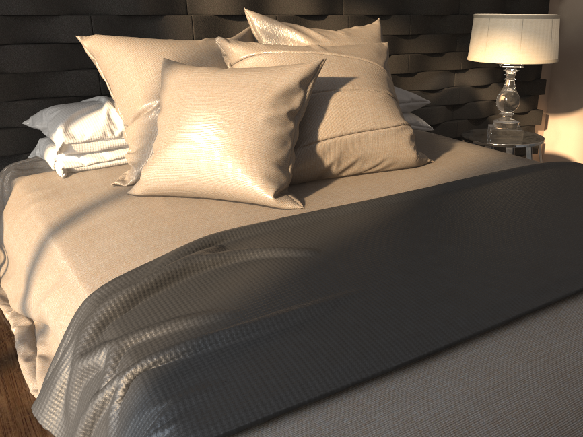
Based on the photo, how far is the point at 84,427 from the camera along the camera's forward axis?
3.30ft

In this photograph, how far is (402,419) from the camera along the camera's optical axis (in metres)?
0.84

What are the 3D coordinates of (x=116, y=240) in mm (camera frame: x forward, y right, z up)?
(1503, -427, -53)

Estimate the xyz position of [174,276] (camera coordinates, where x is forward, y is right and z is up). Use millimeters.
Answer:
(1200, -231, -115)

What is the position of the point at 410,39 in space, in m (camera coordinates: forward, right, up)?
(3.18, 0.65, 0.97)

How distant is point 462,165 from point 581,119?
2263 millimetres

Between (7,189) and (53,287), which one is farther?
(7,189)

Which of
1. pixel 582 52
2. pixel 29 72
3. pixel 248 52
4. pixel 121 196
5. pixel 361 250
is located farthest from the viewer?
pixel 582 52

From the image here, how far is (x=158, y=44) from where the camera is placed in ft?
6.51

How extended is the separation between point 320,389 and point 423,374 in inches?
6.9

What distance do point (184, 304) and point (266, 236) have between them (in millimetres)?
309

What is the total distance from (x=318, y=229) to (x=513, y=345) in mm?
556

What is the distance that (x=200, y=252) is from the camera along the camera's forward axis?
1255mm

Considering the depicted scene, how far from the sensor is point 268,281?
117cm

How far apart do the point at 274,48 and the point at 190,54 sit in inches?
11.1

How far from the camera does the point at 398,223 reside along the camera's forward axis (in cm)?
143

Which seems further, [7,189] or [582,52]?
[582,52]

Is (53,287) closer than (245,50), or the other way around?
(53,287)

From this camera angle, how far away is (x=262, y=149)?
1602 millimetres

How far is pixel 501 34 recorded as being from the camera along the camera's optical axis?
9.25ft

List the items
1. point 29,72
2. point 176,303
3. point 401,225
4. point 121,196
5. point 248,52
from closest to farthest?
point 176,303
point 401,225
point 121,196
point 248,52
point 29,72

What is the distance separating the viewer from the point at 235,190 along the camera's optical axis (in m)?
1.61

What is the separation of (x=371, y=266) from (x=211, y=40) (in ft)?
4.04
